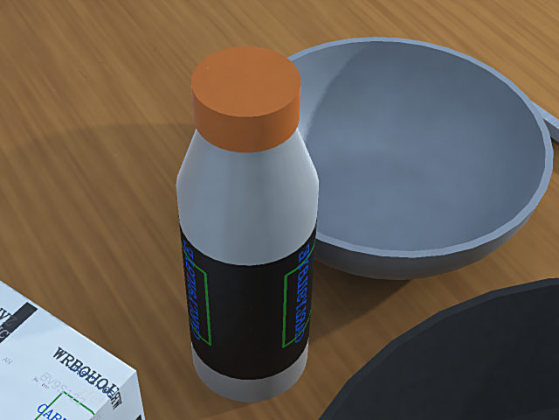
**Question:** Let me know the depth of the bowl near column 417, row 156. (in inches)
**Answer:** Looks like 16.4 inches.

**Question:** Let me know the depth of point column 442, row 144. (in inches)
**Answer:** Looks like 16.3 inches.

**Question:** Let me know the depth of the bottle near column 248, row 225. (in inches)
**Answer:** Looks like 10.4 inches.

**Question:** Let me know the depth of point column 176, row 279. (in inches)
**Answer:** Looks like 14.6 inches.

**Question:** Let me know the depth of point column 132, row 406. (in inches)
**Answer:** Looks like 10.5 inches.

**Question:** Let me know the depth of point column 370, row 151. (in inches)
**Answer:** Looks like 16.4 inches.

